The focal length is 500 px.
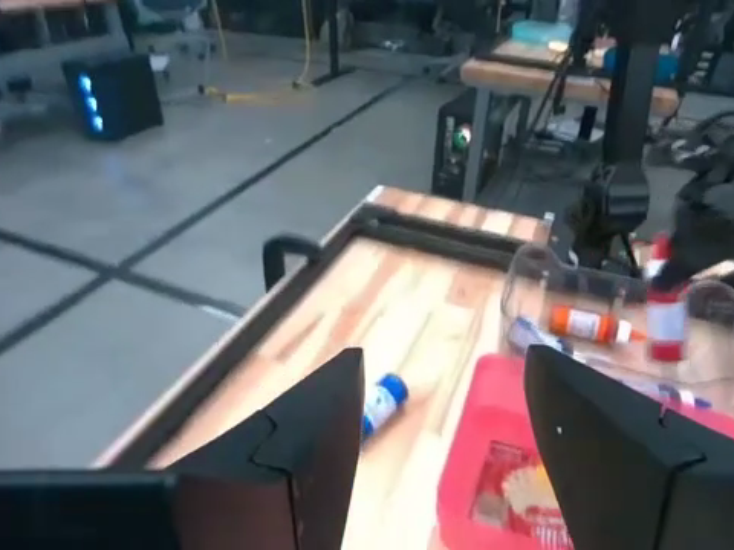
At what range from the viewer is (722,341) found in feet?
1.964

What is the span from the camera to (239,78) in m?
5.090

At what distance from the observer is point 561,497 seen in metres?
0.085

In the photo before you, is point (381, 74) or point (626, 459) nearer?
point (626, 459)

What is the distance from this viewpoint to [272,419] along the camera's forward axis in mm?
71

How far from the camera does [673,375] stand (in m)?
0.564

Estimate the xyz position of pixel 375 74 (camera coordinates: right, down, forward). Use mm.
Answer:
(101, -2182, 5392)

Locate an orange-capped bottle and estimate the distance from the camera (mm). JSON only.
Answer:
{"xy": [587, 323], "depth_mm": 605}

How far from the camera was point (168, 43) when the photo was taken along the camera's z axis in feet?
17.379

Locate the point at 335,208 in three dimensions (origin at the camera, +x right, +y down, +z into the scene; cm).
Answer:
(-17.3, -38.0, 286.1)

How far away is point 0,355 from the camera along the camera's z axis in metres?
1.875

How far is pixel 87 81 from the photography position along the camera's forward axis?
11.202ft

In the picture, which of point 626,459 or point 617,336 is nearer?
point 626,459

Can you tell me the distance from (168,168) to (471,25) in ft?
10.230

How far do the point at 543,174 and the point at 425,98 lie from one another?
7.339ft

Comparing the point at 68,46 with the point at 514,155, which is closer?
the point at 514,155

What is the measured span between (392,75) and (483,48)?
3410 mm

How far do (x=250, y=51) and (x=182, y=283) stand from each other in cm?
456.4
